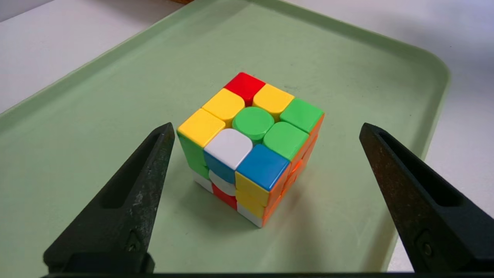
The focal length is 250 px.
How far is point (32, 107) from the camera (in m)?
0.192
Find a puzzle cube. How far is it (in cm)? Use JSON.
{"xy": [251, 148], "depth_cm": 11.5}
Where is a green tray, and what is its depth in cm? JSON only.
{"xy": [77, 116], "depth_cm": 19.6}
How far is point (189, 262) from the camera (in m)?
0.138
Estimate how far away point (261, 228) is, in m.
0.150
